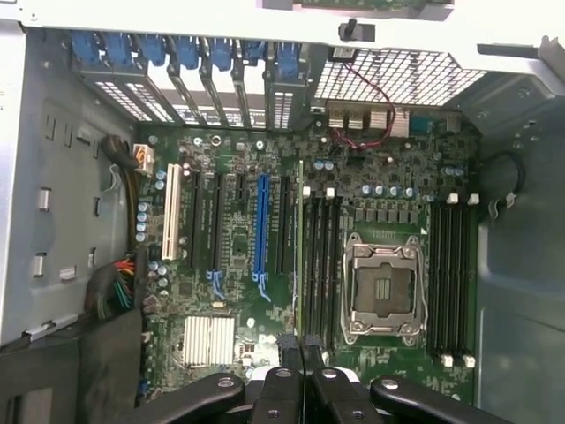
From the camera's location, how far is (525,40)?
0.662 ft

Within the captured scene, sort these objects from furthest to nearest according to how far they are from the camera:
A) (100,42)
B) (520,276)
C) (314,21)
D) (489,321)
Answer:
(489,321) → (520,276) → (100,42) → (314,21)

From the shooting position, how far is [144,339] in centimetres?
31.0

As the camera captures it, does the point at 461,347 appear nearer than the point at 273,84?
No

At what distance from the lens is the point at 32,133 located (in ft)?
0.621

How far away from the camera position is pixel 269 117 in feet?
0.956

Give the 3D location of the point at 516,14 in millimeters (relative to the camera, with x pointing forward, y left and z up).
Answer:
(362, -247, 212)

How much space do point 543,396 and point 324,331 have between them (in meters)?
0.166

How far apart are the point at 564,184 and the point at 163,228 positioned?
31.6 cm

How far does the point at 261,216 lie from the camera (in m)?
0.319

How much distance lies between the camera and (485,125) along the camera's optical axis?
27.7 centimetres

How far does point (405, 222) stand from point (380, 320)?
9.4 cm

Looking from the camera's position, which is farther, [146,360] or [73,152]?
[146,360]

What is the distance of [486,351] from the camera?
313mm

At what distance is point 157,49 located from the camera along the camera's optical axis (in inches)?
8.05

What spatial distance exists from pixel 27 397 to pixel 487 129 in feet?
1.180

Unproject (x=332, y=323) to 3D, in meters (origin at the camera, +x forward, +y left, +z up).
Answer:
(0.321, -0.047, -0.100)

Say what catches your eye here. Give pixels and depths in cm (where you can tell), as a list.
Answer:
- CPU socket (384, 287): 32.3 cm
- ram (300, 248)
